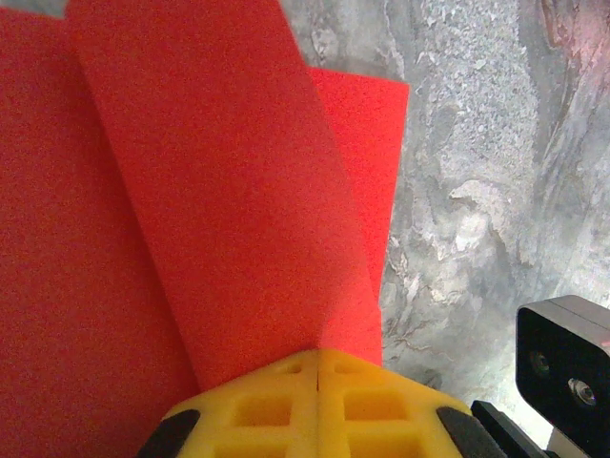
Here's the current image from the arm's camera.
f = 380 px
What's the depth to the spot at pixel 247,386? 2.8 inches.
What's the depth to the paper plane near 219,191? 2.3 inches.
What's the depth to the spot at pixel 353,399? 2.7 inches.
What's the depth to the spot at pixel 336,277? 3.2 inches.
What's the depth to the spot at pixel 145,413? 2.5 inches.
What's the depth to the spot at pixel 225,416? 2.4 inches.
